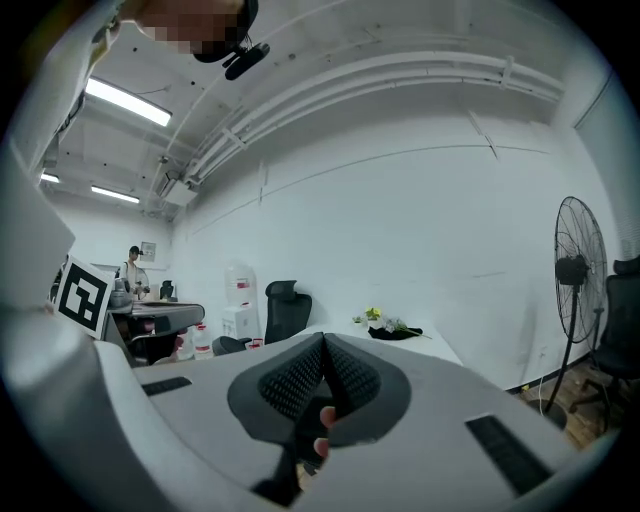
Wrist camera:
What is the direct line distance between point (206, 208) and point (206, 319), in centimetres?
219.7 centimetres
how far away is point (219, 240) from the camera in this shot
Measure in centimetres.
220.3 centimetres
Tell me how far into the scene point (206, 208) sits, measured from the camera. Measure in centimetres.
265.0 centimetres
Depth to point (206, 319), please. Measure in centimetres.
220.7 centimetres
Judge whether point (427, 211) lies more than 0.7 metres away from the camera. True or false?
true
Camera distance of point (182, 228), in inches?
129.5 inches
